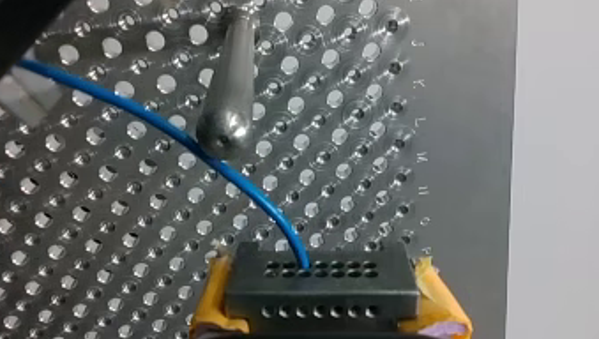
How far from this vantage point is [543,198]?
108.0 centimetres

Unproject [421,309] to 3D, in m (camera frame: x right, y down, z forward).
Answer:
(0.026, 0.030, 0.112)

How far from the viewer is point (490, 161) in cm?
29.0

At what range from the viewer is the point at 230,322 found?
0.369 feet

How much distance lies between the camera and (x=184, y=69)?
0.259m

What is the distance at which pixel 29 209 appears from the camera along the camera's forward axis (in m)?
0.280

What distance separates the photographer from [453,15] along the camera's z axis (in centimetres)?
25.8

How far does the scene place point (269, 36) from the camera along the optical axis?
0.256 meters

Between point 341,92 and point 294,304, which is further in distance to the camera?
point 341,92

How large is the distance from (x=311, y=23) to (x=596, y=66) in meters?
0.909

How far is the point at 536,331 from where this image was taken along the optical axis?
3.968ft

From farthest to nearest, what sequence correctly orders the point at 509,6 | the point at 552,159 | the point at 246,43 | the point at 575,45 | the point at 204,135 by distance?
the point at 552,159 → the point at 575,45 → the point at 509,6 → the point at 246,43 → the point at 204,135

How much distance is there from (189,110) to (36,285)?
138 mm

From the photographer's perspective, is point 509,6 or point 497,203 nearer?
point 509,6

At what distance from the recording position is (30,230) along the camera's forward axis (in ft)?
0.935

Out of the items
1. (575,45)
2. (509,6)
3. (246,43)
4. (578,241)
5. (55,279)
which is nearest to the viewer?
(246,43)

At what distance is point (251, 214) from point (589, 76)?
0.912m

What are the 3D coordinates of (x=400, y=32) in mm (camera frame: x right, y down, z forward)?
(48, -66, 259)

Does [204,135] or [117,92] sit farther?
[117,92]

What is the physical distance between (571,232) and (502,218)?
0.939m

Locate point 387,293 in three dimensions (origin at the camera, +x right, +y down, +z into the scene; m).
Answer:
(0.018, 0.026, 0.109)

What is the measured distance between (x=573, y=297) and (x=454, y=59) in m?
1.116

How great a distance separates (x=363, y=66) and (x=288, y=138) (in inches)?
2.04
